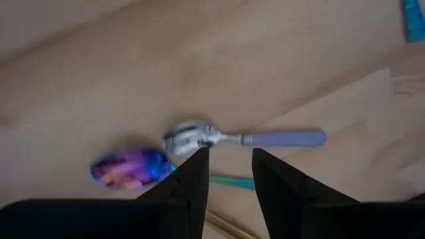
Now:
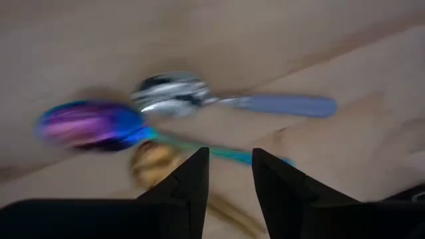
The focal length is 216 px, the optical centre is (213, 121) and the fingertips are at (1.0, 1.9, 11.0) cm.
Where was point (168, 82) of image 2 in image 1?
[187, 129]
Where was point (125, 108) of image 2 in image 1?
[155, 151]
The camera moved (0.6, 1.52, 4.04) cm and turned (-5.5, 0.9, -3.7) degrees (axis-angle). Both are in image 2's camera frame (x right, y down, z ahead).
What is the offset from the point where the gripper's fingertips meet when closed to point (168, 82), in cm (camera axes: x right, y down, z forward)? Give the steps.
Same point in image 1: (187, 129)
Lens distortion: small
Without the rotation = (187, 129) rotated by (5.5, -0.9, 3.7) degrees = (184, 106)
Shift in y = 106 - 82 = 24 px
Pixels from centre = 106 - 121 = -15 px
Depth = (focal length * move down - pixels from centre * move ahead) / shift = (216 * 1.52 - (-15) * 4.04) / 24 = (328.32 - (-60.6)) / 24 = 388.92 / 24 = 16.2 cm
Right of the camera = (x - centre x) * depth / focal length = (168 - 213) * 16.2 / 216 = -3.4 cm
Down from the camera = (y - centre y) * depth / focal length = (82 - 121) * 16.2 / 216 = -2.9 cm
From the fingertips = (right, down, depth) - fingertips = (-3.4, -2.9, 16.2) - (1.0, 1.9, 11.0) = (-4.4, -4.8, 5.2) cm
Between the fingers? no
